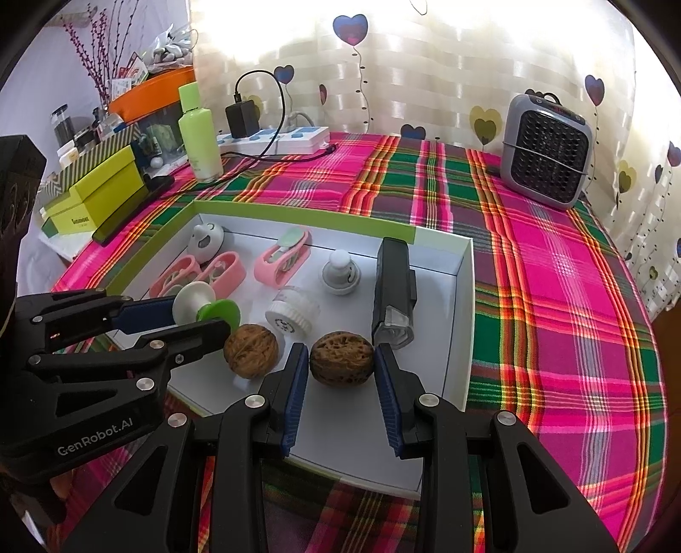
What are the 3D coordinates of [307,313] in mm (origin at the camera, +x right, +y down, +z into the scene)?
(-16, 15, 138)

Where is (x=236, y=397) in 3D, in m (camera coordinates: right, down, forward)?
(-0.056, 0.062, 0.126)

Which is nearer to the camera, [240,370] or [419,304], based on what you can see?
[240,370]

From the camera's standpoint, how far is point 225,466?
4.9cm

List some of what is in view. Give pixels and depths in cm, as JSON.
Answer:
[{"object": "dark walnut", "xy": [341, 358], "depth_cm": 11.1}]

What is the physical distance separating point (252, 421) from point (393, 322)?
3.09 inches

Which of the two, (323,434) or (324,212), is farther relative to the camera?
(324,212)

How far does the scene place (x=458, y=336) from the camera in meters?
0.13

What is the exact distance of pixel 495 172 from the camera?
294 mm

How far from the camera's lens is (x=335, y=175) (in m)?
0.29

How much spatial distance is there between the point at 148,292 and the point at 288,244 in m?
0.13

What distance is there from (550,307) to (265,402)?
0.642ft

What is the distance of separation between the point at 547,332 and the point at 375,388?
0.13m

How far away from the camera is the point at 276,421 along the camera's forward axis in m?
0.07

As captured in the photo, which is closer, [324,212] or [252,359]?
[252,359]

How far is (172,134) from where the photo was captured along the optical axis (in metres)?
0.42

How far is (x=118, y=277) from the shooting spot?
0.496 feet

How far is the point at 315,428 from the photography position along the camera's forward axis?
115mm
